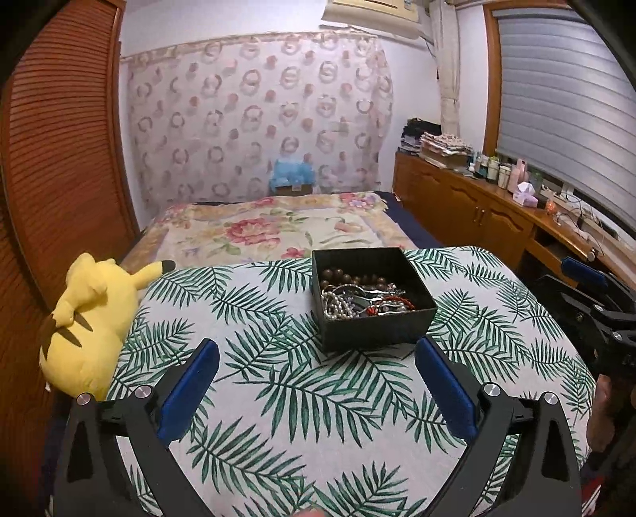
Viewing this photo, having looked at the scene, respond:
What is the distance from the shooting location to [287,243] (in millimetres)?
1014

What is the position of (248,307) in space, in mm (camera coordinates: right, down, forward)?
(-94, 50, 320)

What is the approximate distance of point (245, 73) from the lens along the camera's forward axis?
140.7 centimetres

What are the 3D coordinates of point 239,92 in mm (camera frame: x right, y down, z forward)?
(-622, -1413, 1495)

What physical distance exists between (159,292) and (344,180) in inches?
79.53

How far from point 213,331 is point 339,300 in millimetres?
166

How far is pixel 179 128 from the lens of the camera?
1521mm

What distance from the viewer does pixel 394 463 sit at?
160 mm

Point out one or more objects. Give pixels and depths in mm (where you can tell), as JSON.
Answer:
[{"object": "yellow plush toy", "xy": [90, 322]}, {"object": "palm-leaf cloth", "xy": [278, 381], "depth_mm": 233}, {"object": "floral bed", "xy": [274, 230], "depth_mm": 1115}, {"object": "black open box", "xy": [376, 330], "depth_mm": 246}, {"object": "wooden sideboard", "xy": [496, 214], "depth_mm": 1103}]

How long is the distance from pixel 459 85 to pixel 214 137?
2147 millimetres

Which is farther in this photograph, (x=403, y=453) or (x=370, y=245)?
(x=370, y=245)

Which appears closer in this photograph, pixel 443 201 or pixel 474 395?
pixel 474 395

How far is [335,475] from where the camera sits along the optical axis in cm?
15.5

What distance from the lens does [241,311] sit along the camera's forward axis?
0.314 metres

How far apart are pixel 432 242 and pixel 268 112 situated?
62.83 inches

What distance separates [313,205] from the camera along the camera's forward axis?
1.362 m

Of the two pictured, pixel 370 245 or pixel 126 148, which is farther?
pixel 126 148

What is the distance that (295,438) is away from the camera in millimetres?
185
